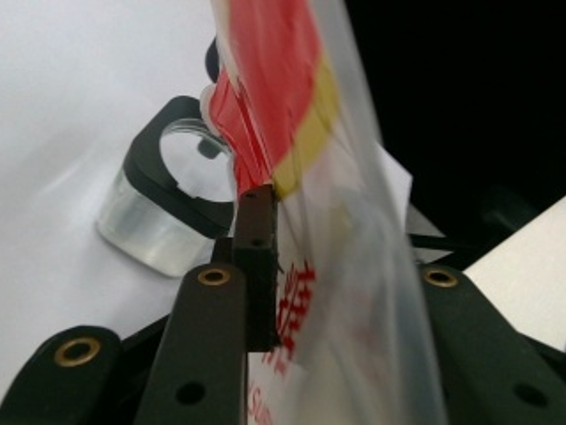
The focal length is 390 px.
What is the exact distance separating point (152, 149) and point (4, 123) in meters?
0.12

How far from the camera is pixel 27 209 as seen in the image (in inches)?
8.68

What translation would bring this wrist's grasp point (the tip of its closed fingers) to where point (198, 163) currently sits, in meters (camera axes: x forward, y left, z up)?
(0.205, 0.074, 0.043)

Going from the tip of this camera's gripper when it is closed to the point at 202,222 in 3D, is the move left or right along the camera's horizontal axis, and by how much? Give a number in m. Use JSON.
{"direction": "left", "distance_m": 0.046}

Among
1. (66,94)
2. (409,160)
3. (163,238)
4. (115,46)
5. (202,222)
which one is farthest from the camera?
(409,160)

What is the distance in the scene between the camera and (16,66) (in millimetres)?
259

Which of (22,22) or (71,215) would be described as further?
(22,22)

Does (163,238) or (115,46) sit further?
(115,46)

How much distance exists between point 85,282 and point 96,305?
15mm

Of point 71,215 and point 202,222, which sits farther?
point 71,215

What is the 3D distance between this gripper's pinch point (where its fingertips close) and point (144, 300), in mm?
165

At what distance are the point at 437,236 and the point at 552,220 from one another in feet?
4.94

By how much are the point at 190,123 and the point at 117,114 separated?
103mm

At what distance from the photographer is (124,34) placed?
33.6 cm

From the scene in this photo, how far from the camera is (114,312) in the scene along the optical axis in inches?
8.78

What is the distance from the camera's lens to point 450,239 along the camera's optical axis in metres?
1.45

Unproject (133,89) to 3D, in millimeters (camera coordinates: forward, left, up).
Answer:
(312, 124, 102)

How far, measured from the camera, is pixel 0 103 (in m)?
0.24

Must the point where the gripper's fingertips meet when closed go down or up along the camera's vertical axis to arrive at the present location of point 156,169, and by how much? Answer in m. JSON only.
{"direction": "up", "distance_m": 0.024}

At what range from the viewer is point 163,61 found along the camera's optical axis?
348 mm

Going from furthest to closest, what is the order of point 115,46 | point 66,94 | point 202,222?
1. point 115,46
2. point 66,94
3. point 202,222

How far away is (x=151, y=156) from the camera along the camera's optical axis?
0.627 feet

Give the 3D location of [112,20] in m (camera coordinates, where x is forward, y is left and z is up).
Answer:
(0.333, 0.152, 0.171)

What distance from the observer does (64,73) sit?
280 millimetres

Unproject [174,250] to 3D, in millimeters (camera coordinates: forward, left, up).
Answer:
(228, 65, -23)
